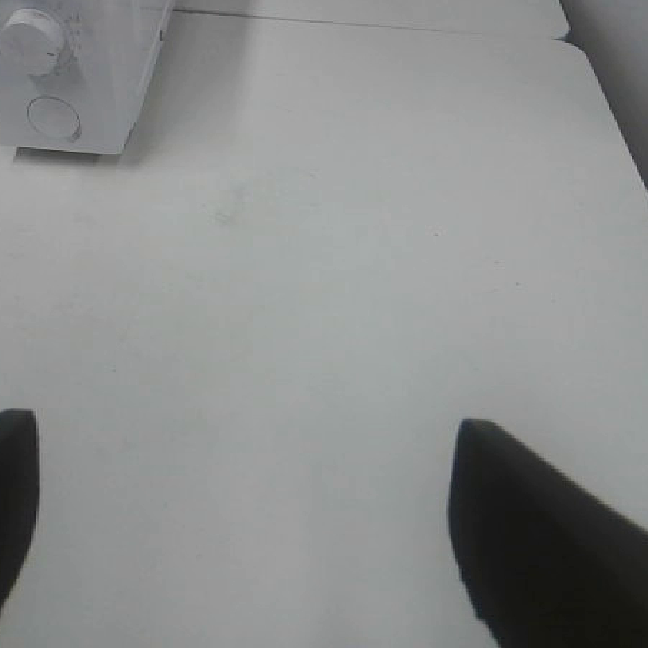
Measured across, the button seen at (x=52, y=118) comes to 4 cm.
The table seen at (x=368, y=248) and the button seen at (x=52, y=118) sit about 24 cm from each other.
